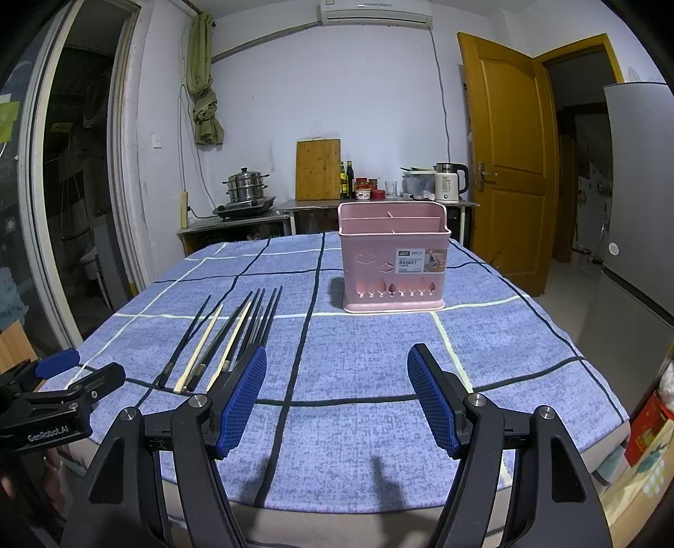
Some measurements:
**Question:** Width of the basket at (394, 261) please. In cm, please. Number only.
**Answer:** 13.8

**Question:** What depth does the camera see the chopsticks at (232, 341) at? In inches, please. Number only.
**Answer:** 11.9

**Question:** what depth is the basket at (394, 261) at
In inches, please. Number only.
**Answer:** 12.7

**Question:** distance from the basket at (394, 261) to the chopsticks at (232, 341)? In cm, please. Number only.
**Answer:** 22.8

